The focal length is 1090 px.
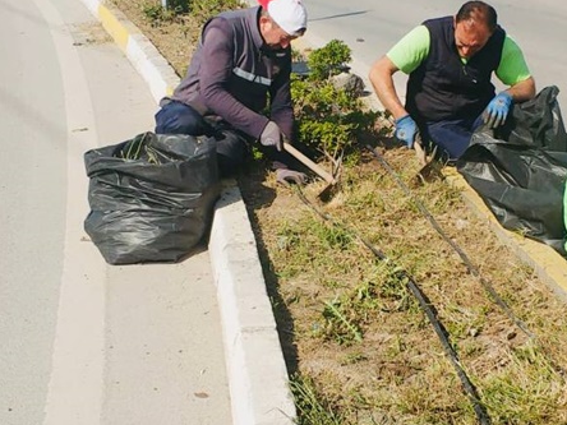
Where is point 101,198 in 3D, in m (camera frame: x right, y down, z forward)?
(-0.86, -0.07, 5.29)

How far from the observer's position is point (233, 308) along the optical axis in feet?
14.1

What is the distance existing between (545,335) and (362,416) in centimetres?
86

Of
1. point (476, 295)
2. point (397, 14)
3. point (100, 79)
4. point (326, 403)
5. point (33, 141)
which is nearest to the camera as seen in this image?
point (326, 403)

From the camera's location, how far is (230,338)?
4.22 m

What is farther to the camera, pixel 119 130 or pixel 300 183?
pixel 119 130

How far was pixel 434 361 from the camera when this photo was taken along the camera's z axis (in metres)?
3.92

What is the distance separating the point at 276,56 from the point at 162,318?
5.97 ft

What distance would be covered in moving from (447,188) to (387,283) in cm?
128

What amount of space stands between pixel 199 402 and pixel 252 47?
7.82ft

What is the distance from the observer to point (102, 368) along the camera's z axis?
4.29 meters

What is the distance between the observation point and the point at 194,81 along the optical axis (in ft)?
19.3

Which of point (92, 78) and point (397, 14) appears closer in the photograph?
point (92, 78)

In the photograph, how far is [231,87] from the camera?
583cm

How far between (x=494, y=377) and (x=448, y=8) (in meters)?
9.42

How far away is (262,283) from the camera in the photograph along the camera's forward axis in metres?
4.46

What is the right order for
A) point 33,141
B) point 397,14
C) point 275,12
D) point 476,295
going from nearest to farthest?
point 476,295 < point 275,12 < point 33,141 < point 397,14

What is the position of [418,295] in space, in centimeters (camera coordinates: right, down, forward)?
(55, 34, 440)

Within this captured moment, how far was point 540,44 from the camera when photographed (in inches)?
407

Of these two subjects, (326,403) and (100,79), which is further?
(100,79)

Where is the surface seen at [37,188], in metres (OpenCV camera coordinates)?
(-1.41, -0.14, 6.47)

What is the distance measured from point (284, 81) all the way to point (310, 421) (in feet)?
9.51

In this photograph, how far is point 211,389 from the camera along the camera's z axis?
13.4ft
